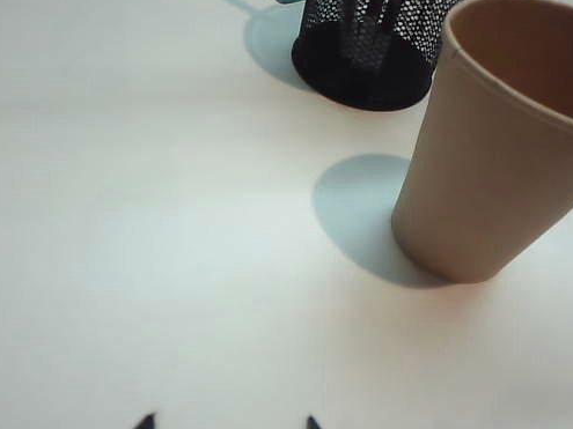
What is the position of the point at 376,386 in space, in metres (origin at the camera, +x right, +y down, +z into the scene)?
(0.032, 0.061, 0.185)

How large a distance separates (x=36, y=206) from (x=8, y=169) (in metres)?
0.025

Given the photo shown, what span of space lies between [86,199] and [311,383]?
11.8cm

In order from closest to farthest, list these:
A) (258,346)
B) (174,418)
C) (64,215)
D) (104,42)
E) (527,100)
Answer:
(527,100) < (174,418) < (258,346) < (64,215) < (104,42)

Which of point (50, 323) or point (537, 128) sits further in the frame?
point (50, 323)

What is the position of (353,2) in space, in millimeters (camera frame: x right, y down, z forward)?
(32, -101, 255)

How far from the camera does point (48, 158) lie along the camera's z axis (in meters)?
0.229

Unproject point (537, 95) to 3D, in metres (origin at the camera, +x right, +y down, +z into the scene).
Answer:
(0.099, -0.047, 0.210)

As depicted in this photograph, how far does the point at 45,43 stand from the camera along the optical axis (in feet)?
0.917

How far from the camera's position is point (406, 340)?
199 millimetres

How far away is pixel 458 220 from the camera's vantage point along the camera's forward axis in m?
0.193

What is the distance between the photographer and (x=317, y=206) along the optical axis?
236mm

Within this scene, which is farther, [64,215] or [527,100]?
[64,215]

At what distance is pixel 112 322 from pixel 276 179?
0.319ft

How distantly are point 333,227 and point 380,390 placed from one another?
0.073 m

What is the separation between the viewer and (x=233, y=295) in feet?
0.655

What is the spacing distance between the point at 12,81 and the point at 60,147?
0.053 meters

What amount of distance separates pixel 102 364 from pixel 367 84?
191 millimetres

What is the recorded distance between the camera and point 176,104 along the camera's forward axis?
0.868 ft

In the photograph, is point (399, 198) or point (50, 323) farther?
point (399, 198)

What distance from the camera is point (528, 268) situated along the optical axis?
23.2 centimetres

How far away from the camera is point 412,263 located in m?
0.223

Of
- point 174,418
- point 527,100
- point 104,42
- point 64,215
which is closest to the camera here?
point 527,100
